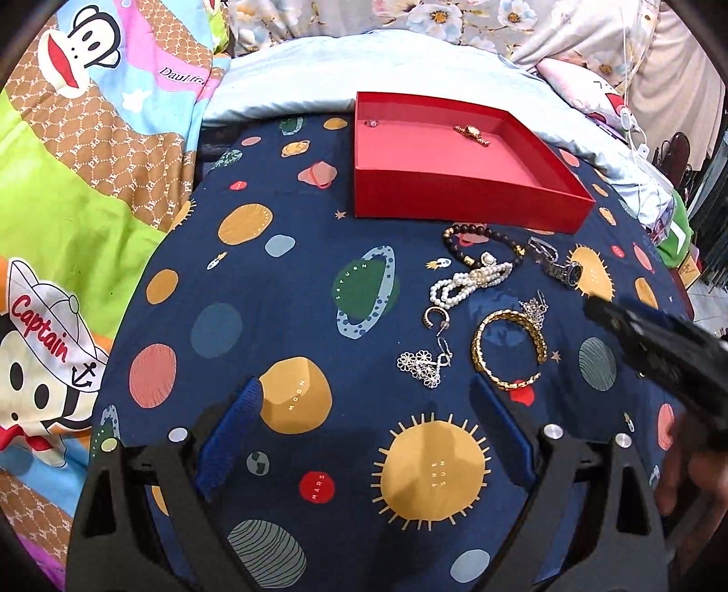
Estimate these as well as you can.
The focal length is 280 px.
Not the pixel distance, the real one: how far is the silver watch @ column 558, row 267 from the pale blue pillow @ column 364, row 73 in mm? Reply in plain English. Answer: In the real scene, the silver watch @ column 558, row 267 and the pale blue pillow @ column 364, row 73 are separated by 501 mm, point to point.
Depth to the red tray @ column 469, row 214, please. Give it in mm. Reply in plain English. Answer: The red tray @ column 469, row 214 is at a depth of 225 mm.
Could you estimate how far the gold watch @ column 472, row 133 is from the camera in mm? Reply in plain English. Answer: The estimated depth of the gold watch @ column 472, row 133 from the camera is 333 mm.
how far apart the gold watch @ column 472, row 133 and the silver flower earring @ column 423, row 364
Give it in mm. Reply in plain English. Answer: The straight-line distance between the gold watch @ column 472, row 133 and the silver flower earring @ column 423, row 364 is 345 mm.
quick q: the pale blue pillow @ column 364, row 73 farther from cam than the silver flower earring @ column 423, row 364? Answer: yes
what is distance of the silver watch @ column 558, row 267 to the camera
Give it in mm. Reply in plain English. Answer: Seen from the camera, the silver watch @ column 558, row 267 lies at a depth of 201 mm.
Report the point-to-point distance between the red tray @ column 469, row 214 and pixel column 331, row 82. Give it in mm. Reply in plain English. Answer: The red tray @ column 469, row 214 and pixel column 331, row 82 sit about 373 mm from each other.
